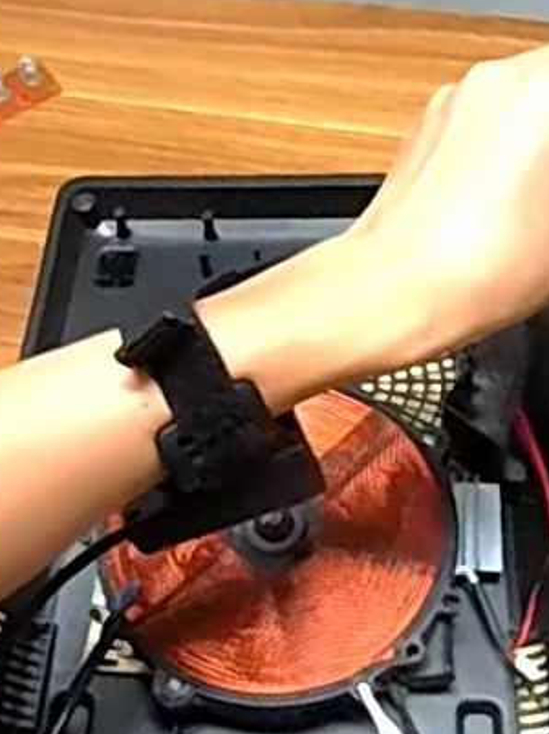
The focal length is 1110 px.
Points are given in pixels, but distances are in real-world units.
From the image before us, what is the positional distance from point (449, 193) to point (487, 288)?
35mm

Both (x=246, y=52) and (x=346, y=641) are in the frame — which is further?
(x=246, y=52)

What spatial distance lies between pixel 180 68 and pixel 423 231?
466mm

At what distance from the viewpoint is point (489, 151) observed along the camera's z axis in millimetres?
359

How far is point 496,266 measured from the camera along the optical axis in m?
0.352

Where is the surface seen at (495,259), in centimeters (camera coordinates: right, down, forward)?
(7.1, -3.5, 35.2)

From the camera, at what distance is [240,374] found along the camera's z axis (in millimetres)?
334

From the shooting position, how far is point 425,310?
34.9 centimetres

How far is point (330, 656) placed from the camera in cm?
46.9

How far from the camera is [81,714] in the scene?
500 mm

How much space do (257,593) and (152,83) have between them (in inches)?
16.36

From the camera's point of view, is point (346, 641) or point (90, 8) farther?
point (90, 8)

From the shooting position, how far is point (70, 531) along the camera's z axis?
33.3 cm

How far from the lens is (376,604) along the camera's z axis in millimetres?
477

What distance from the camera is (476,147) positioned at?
0.362 m

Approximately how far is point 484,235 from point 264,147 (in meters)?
0.402

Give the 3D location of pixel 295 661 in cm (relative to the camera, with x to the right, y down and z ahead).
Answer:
(0.9, 12.3, 47.1)

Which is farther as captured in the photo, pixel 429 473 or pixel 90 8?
pixel 90 8

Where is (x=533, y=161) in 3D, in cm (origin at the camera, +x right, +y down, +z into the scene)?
(8.4, -6.6, 35.3)

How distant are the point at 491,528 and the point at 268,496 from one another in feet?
0.541

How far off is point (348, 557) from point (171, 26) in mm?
468
